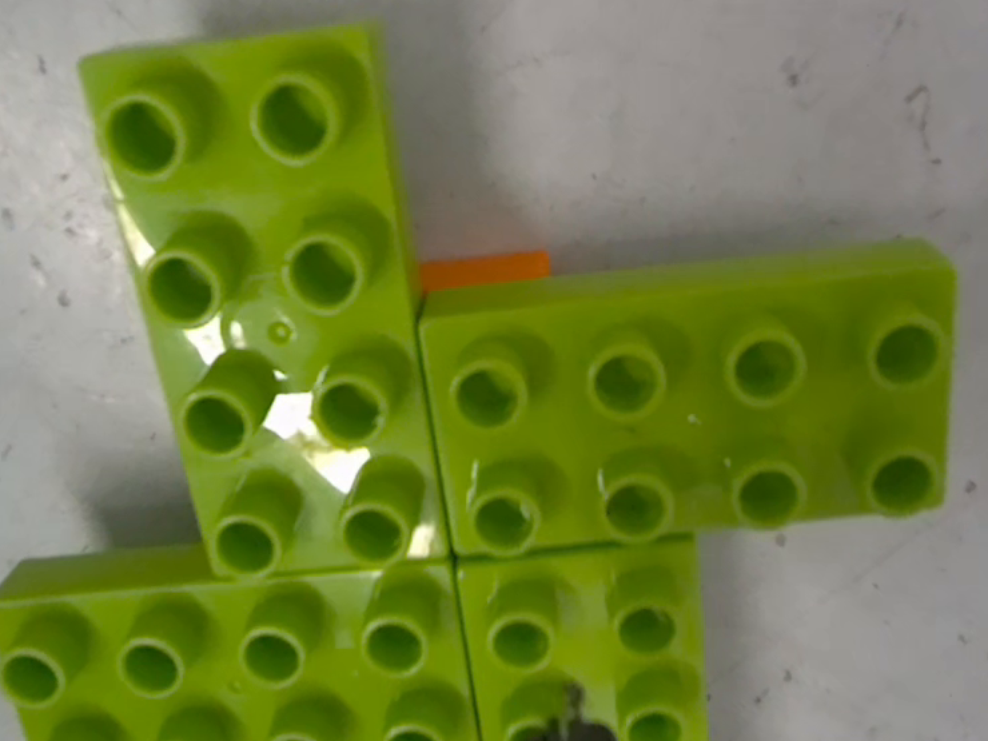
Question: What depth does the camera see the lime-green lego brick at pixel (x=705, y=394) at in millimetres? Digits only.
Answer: 107

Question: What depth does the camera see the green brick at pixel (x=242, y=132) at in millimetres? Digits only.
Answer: 98

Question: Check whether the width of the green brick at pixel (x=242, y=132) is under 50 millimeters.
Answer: yes

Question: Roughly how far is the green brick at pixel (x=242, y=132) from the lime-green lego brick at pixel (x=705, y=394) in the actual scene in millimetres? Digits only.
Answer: 60

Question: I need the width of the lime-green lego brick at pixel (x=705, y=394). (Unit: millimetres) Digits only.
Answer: 31

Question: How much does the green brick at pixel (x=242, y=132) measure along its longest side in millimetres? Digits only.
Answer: 61

